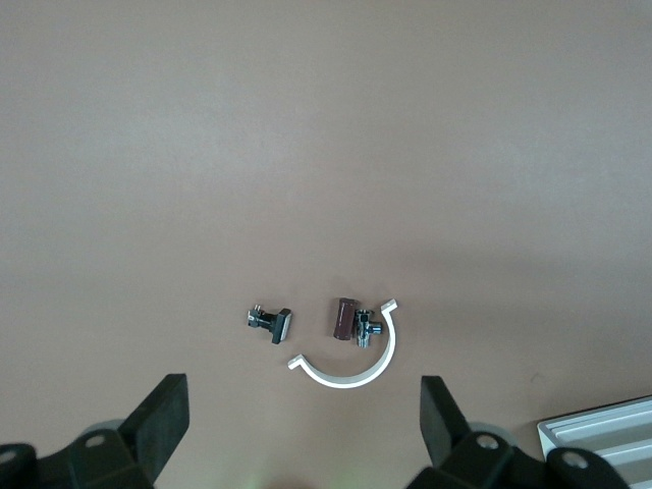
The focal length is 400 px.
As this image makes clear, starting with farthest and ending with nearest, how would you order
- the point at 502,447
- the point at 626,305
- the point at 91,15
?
the point at 626,305 > the point at 91,15 > the point at 502,447

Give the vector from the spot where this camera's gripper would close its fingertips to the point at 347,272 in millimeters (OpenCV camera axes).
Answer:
(40, -25, 461)

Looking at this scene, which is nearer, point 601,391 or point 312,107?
point 312,107

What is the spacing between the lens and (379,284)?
2.060 ft

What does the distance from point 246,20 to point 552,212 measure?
0.544 meters

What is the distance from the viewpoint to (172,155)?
1.970 feet

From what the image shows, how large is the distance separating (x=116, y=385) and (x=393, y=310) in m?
0.480

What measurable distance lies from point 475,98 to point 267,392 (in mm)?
569

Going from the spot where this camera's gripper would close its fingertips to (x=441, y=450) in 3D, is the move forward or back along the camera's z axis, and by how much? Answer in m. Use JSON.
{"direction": "back", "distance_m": 0.042}

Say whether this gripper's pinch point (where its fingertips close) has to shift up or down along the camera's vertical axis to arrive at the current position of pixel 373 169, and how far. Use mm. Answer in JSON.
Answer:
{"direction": "up", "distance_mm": 183}

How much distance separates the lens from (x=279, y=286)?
0.630 metres

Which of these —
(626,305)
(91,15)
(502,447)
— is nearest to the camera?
(502,447)

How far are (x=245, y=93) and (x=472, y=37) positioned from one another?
0.343 meters

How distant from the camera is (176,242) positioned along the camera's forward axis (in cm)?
62.1

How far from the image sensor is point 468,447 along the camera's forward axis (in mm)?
106

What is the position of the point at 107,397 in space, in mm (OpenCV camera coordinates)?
(-375, 252, 662)

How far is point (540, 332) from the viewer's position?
0.637m

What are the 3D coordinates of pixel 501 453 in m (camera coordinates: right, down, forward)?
(0.045, 0.053, 0.101)

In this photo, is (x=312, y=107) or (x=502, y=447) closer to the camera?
(x=502, y=447)

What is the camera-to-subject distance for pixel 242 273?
0.627 meters

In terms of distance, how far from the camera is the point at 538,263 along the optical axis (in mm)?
620

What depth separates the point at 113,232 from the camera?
619 millimetres

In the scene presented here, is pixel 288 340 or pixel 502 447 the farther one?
pixel 288 340

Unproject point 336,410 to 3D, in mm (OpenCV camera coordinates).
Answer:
(13, 270, 661)

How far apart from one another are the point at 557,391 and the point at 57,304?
0.836 metres

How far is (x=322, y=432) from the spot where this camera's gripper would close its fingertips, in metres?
0.561

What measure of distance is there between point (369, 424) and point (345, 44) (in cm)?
60.4
